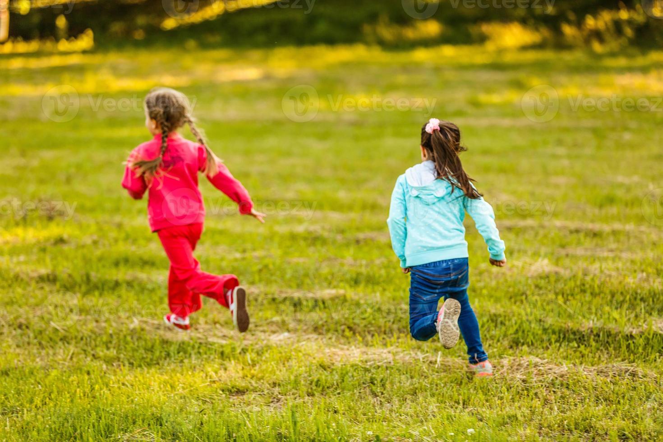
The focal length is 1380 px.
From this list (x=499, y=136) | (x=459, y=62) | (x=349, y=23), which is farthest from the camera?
(x=349, y=23)

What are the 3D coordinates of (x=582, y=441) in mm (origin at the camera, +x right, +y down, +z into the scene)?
(1307, 1145, 7152)

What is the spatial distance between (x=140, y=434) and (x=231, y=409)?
0.70 m

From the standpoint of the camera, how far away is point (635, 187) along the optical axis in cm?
1798

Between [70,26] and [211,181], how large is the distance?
135ft

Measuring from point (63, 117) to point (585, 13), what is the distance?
21.0 m

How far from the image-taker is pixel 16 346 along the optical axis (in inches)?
396

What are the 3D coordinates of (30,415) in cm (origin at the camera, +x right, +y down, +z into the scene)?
(-172, 111, 787)

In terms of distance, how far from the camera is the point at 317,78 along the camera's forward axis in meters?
37.3

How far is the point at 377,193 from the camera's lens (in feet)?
61.6

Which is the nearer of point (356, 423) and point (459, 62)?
point (356, 423)

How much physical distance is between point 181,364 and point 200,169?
4.82ft

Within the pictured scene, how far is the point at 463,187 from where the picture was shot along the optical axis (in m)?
8.27

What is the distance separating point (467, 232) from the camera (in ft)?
50.6

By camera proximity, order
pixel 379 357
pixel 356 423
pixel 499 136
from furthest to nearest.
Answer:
pixel 499 136 → pixel 379 357 → pixel 356 423

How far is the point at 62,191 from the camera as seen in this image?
18828 millimetres

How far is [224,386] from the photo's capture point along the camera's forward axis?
8687mm

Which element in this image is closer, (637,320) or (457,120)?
(637,320)

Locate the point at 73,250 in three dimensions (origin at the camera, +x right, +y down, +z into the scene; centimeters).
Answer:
(-264, 30, 1405)

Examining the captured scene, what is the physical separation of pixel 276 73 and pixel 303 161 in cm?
1676

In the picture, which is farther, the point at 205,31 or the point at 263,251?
the point at 205,31

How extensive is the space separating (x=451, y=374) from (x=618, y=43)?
34582 millimetres

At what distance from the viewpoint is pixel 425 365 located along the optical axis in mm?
9148
